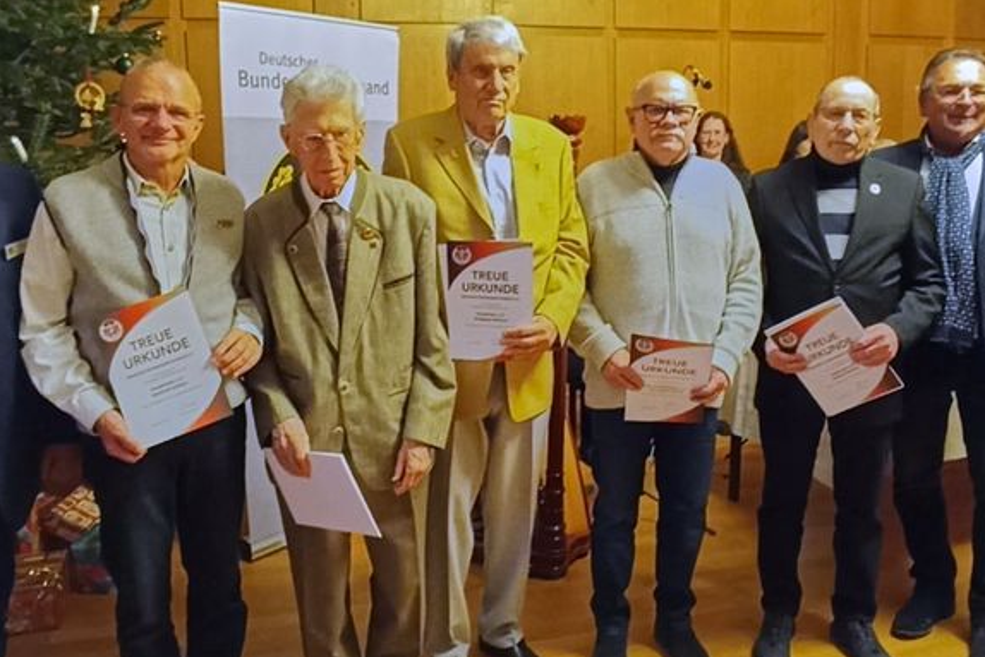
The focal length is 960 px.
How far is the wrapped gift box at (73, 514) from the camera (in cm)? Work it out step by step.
Edge pixels: (39, 515), (99, 515)
Physical size ≈ 20.7 cm
Size in pixels = 99 - 39 = 60 px
Distance = focal length · physical size / size in pixels = 960 · 20.7 / 60 = 331.2 cm
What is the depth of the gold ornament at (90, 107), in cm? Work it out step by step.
Edge pixels: (84, 80), (92, 128)
Physical size ≈ 13.6 cm
Size in pixels = √((92 - 84)² + (128 - 80)²) = 49 px
Distance = focal length · physical size / size in pixels = 960 · 13.6 / 49 = 266.4 cm
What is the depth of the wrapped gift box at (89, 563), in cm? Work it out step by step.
Edge pixels: (88, 530), (103, 594)
Physical size ≈ 22.5 cm
Size in pixels = √((103 - 88)² + (594 - 530)²) = 66 px
Distance = focal length · physical size / size in pixels = 960 · 22.5 / 66 = 327.3 cm
